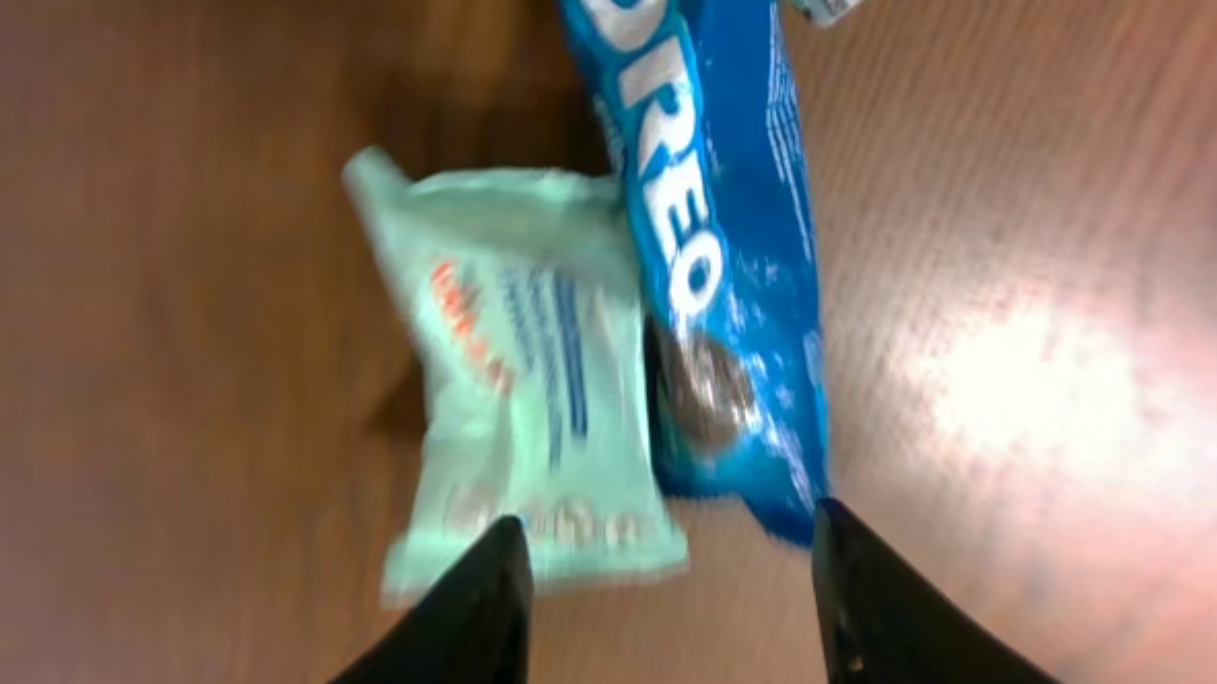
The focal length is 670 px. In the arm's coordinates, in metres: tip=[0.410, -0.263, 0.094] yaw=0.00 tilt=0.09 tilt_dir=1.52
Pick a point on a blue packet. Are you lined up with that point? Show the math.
Blue packet: pixel (670, 11)
Spot straight below the gripper: (652, 382)
Offset right in the picture ≈ 0.003 m
Offset up in the picture ≈ 0.077 m
Picture right, in the arm's axes = (cos(yaw), sin(yaw)) = (cos(0.00), sin(0.00)) = (1.000, 0.000)
Picture up, in the arm's axes = (-sin(yaw), cos(yaw)) = (0.000, 1.000)
Move = offset right × picture right + offset up × picture up = 0.003 × (1.000, 0.000) + 0.077 × (0.000, 1.000) = (0.003, 0.077) m
New position = tip + move = (0.410, -0.263) + (0.003, 0.077) = (0.413, -0.186) m
Length of the move = √(0.003² + 0.077²) = 0.077 m
Lined up (within 0.02 m)? 0.077 ≥ 0.02, so no
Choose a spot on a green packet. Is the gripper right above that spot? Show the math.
Green packet: pixel (505, 252)
Spot straight below the gripper: (652, 382)
Offset right in the picture ≈ -0.033 m
Offset up in the picture ≈ 0.029 m
Picture right, in the arm's axes = (cos(yaw), sin(yaw)) = (cos(0.00), sin(0.00)) = (1.000, 0.000)
Picture up, in the arm's axes = (-sin(yaw), cos(yaw)) = (0.000, 1.000)
Move = offset right × picture right + offset up × picture up = -0.033 × (1.000, 0.000) + 0.029 × (0.000, 1.000) = (-0.033, 0.029) m
New position = tip + move = (0.410, -0.263) + (-0.033, 0.029) = (0.377, -0.234) m
Length of the move = √((-0.033)² + 0.029²) = 0.044 m
Lined up (within 0.02 m)? 0.044 ≥ 0.02, so no
